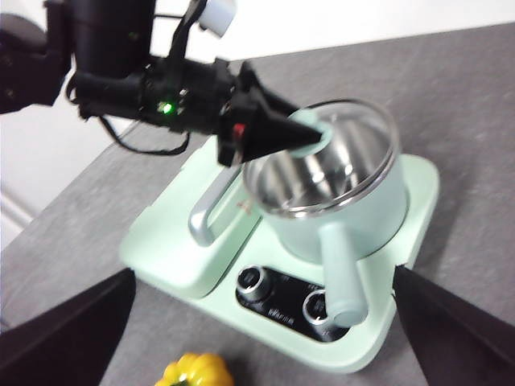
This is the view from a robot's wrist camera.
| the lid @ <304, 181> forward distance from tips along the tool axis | 26.4 cm |
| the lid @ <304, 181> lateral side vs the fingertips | right |
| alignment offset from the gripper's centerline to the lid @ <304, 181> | right 4.3 cm / down 5.8 cm |
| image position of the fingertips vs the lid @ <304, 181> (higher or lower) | lower |
